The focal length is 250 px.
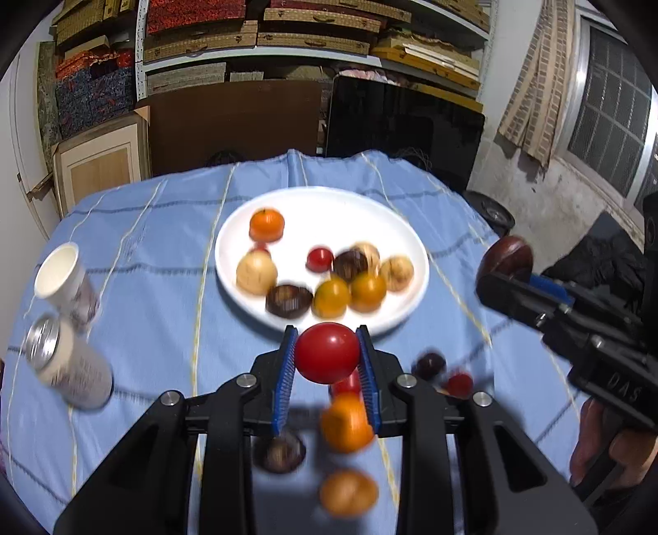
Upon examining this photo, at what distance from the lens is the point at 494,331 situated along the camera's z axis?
0.880ft

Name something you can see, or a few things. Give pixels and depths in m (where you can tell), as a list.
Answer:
- can (66, 362)
- cup (62, 274)
- plate (395, 222): 0.353 m
- red fruit (327, 357): 0.099 m

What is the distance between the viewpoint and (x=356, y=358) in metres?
0.103

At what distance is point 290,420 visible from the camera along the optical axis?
0.185m

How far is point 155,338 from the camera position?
0.212m

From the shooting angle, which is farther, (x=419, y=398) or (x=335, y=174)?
(x=335, y=174)

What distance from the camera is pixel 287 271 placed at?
0.966ft

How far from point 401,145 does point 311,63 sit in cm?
63.5

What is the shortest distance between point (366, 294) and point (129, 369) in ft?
0.838

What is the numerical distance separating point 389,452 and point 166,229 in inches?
15.95

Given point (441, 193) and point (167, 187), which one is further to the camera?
point (441, 193)

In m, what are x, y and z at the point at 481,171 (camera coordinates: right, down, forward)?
(1.056, -0.673, 1.374)

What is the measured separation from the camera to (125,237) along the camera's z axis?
1.004 feet

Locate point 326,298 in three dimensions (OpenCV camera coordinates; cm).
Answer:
(0.1, 2.5, 23.6)

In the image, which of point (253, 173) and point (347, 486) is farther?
point (253, 173)

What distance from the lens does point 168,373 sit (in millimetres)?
192

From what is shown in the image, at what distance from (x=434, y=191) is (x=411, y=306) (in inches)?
14.52

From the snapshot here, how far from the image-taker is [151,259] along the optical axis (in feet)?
0.934
